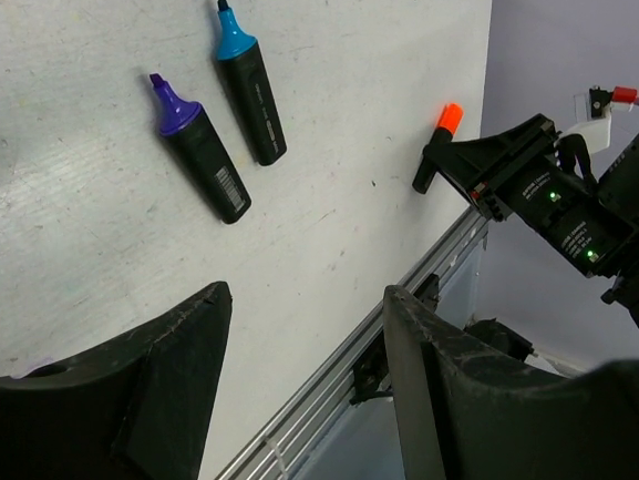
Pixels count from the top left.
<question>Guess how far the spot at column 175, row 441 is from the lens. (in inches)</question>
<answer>3.8 inches</answer>
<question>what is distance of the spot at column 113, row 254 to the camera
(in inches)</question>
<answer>8.9 inches</answer>
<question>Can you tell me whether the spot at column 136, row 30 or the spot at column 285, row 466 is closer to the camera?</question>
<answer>the spot at column 136, row 30</answer>
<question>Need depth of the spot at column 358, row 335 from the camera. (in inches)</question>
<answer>18.8 inches</answer>
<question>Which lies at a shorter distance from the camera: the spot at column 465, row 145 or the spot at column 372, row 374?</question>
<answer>the spot at column 465, row 145</answer>
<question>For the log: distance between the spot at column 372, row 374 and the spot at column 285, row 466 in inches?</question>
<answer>5.7 inches</answer>
